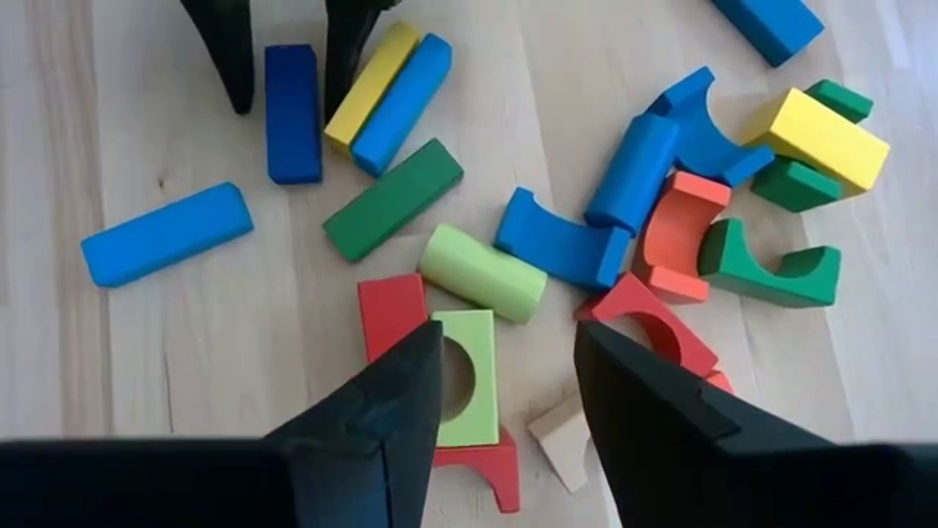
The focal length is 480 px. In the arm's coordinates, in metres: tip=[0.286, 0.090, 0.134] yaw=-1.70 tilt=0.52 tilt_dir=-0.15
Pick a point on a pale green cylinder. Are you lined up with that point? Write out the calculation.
Pale green cylinder: at (479, 273)
Spot straight below the gripper: (488, 342)
Gap right in the image ~ -0.003 m
Gap up in the image ~ 0.032 m
Image right, in the arm's axes = (cos(yaw), sin(yaw)) = (cos(-1.70), sin(-1.70)) = (-0.129, -0.992)
Image up, in the arm's axes = (-sin(yaw), cos(yaw)) = (0.992, -0.129)
Move = gap right * image right + gap up * image up = -0.003 * (-0.129, -0.992) + 0.032 * (0.992, -0.129) = (0.032, -0.001) m
Goal = tip + move = (0.286, 0.090) + (0.032, -0.001) = (0.318, 0.089) m
Length of the move = sqrt(0.032**2 + (-0.001)**2) = 0.032 m
Lined up (within 0.02 m)? 0.032 >= 0.02, so no
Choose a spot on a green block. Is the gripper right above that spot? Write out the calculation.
Green block: at (405, 191)
Spot straight below the gripper: (488, 342)
Gap right in the image ~ -0.041 m
Gap up in the image ~ 0.075 m
Image right, in the arm's axes = (cos(yaw), sin(yaw)) = (cos(-1.70), sin(-1.70)) = (-0.129, -0.992)
Image up, in the arm's axes = (-sin(yaw), cos(yaw)) = (0.992, -0.129)
Move = gap right * image right + gap up * image up = -0.041 * (-0.129, -0.992) + 0.075 * (0.992, -0.129) = (0.080, 0.031) m
Goal = tip + move = (0.286, 0.090) + (0.080, 0.031) = (0.366, 0.121) m
Length of the move = sqrt(0.080**2 + 0.031**2) = 0.086 m
Lined up (within 0.02 m)? 0.086 >= 0.02, so no
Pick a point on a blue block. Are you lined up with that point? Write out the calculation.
Blue block: at (194, 225)
Spot straight below the gripper: (488, 342)
Gap right in the image ~ -0.143 m
Gap up in the image ~ 0.056 m
Image right, in the arm's axes = (cos(yaw), sin(yaw)) = (cos(-1.70), sin(-1.70)) = (-0.129, -0.992)
Image up, in the arm's axes = (-sin(yaw), cos(yaw)) = (0.992, -0.129)
Move = gap right * image right + gap up * image up = -0.143 * (-0.129, -0.992) + 0.056 * (0.992, -0.129) = (0.074, 0.135) m
Goal = tip + move = (0.286, 0.090) + (0.074, 0.135) = (0.360, 0.225) m
Length of the move = sqrt(0.074**2 + 0.135**2) = 0.154 m
Lined up (within 0.02 m)? 0.154 >= 0.02, so no
